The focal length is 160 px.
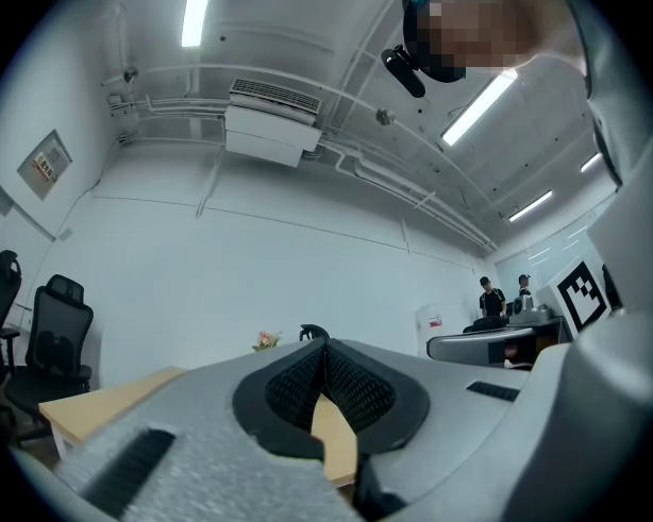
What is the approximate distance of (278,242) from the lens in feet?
4.844

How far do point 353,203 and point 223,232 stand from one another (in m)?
1.648

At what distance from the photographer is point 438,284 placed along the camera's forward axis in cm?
225.0

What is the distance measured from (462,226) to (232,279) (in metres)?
3.822

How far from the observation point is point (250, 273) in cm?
126.8

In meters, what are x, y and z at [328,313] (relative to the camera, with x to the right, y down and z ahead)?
(0.015, 0.468, 1.400)

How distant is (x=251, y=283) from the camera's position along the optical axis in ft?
4.081

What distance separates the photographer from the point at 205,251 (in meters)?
1.174

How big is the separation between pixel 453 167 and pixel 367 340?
3.497 metres

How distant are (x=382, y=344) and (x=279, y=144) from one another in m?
2.352

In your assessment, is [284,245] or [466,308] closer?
[284,245]

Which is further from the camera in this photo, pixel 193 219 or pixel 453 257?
pixel 453 257

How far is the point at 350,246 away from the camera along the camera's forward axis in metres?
1.810

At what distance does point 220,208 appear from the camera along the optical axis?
1364mm

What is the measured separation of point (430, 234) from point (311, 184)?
234.2 cm

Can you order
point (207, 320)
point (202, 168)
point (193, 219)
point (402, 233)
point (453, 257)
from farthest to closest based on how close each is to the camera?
point (453, 257) > point (402, 233) > point (202, 168) > point (193, 219) > point (207, 320)

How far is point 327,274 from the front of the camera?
1546 millimetres

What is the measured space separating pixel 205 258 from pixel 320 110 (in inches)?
75.69

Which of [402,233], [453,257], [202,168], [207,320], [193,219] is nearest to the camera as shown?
[207,320]

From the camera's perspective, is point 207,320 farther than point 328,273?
No

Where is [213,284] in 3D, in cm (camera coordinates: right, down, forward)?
(-89.9, 18.8, 111.3)

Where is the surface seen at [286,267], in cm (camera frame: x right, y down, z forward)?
(-35.9, 5.8, 141.6)

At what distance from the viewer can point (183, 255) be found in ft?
3.542
